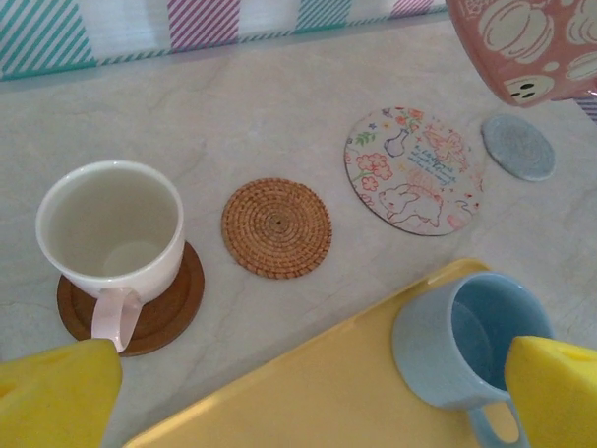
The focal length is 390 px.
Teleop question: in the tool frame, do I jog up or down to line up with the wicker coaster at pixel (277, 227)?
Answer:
down
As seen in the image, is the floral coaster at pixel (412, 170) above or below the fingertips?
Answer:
above
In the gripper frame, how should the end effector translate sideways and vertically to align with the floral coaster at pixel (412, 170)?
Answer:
12.1cm to the right / 8.1cm down
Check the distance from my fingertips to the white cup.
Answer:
25.0cm
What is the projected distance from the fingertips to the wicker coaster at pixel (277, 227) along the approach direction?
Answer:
26.1cm
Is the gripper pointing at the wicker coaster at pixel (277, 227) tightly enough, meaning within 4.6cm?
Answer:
nope
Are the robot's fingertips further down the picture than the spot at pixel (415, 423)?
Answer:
nope
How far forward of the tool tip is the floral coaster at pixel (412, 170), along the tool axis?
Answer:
35.9cm
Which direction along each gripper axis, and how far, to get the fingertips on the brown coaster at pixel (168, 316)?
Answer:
11.2cm to the left / 13.7cm down / 17.2cm forward
